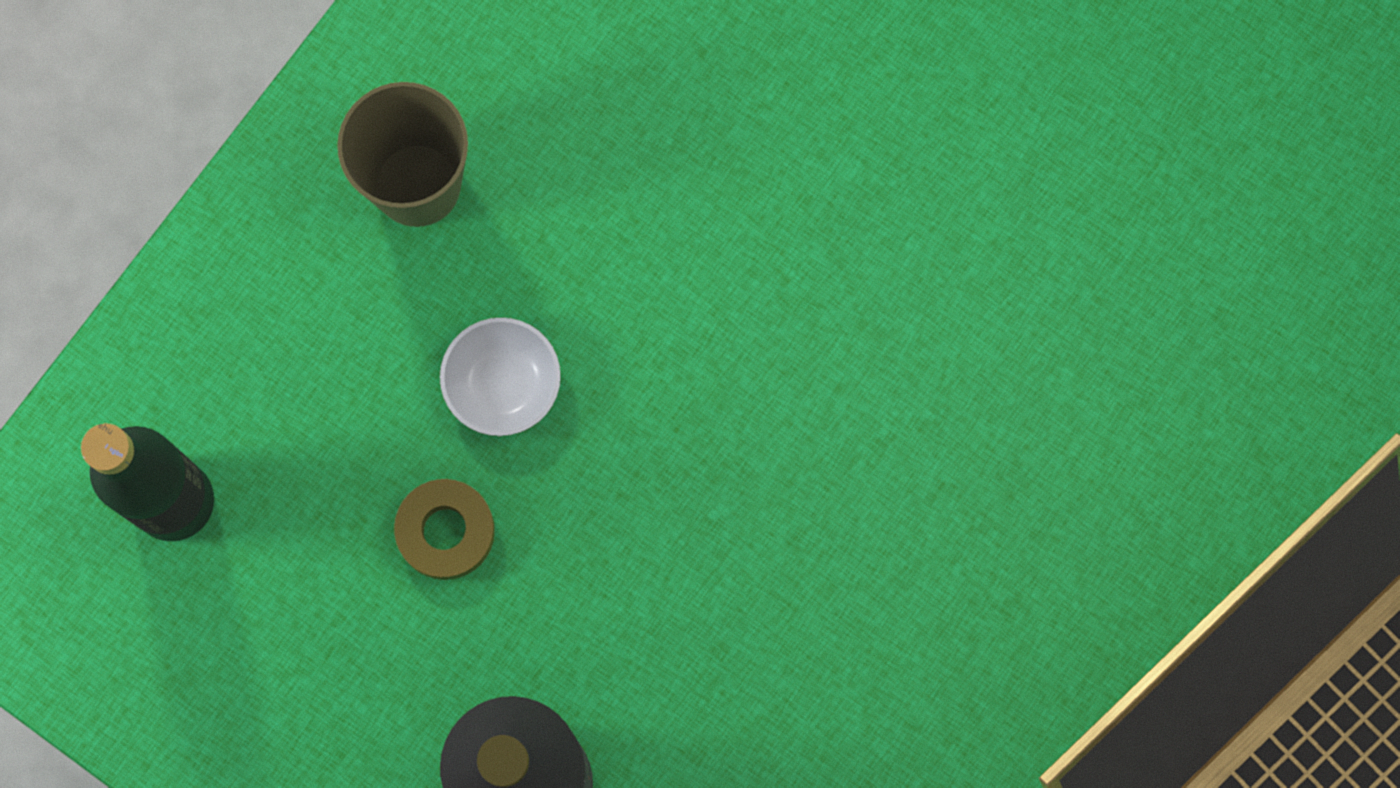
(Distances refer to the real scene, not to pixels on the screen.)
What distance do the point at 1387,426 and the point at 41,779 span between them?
1467 millimetres

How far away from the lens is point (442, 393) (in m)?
1.929

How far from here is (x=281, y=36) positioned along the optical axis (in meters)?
2.873

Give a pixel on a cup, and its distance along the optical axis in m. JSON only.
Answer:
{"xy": [405, 151], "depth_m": 1.959}

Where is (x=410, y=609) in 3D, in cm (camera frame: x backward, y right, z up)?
(-190.0, -20.8, -15.4)

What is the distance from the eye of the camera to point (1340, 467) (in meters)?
1.924

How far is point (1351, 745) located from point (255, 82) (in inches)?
58.47

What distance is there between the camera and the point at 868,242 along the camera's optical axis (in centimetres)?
195.3

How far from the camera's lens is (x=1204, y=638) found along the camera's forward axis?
1710mm

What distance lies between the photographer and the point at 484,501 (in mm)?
1896

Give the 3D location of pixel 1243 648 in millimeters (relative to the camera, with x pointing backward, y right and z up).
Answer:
(-1769, 363, -170)

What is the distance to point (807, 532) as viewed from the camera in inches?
75.29

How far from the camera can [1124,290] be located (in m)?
1.948

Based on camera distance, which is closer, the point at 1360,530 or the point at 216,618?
the point at 1360,530

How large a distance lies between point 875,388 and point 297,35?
3.815 feet

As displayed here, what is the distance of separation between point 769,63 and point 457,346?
0.318 metres

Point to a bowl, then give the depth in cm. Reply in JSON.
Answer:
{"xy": [500, 376], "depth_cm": 192.8}
